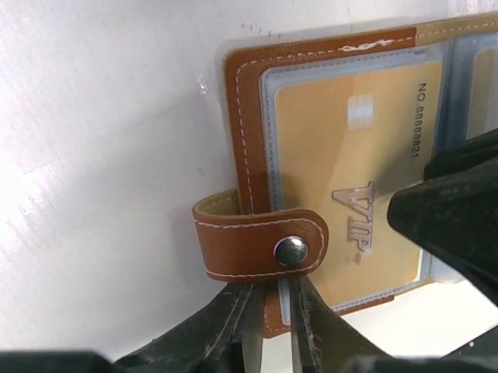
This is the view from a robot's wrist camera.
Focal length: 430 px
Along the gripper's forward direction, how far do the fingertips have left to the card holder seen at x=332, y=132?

19 millimeters.

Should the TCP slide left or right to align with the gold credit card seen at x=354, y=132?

Right.

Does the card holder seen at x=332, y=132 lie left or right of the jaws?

Right.

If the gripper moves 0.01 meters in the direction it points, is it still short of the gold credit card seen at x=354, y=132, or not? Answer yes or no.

Yes.

